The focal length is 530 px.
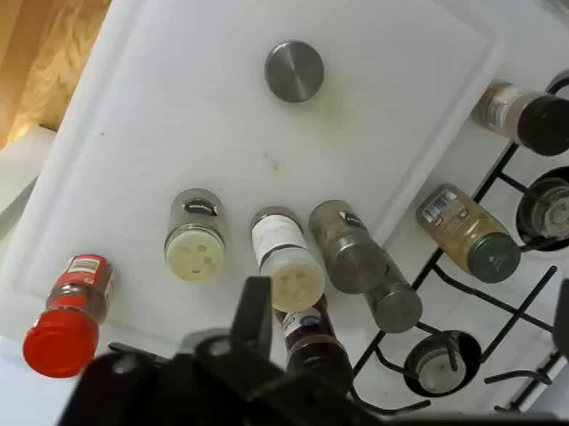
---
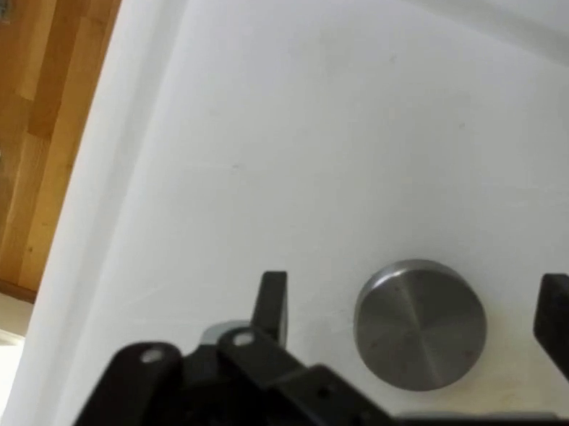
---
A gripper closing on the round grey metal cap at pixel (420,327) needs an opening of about 4 cm.
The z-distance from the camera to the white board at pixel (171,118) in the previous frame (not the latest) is 41 cm.
